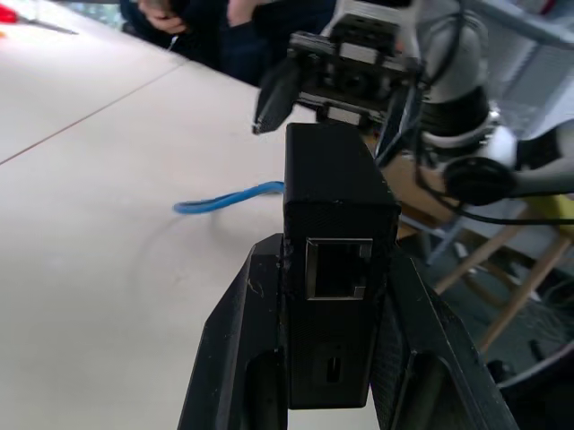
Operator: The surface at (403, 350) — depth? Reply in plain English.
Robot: 6.1cm.
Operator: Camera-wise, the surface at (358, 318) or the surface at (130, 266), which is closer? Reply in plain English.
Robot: The closer one is the surface at (358, 318).
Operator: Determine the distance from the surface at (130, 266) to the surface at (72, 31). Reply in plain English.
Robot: Straight line: 53.0cm.
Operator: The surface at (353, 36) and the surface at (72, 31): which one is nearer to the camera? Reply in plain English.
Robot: The surface at (353, 36) is closest.
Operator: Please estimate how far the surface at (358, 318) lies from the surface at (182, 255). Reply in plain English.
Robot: It's about 22.1cm.
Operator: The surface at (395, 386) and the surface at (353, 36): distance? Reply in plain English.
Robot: roughly 17.7cm
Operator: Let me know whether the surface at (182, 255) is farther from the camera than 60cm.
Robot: no
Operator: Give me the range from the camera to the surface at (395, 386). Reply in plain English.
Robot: Around 6.3cm.
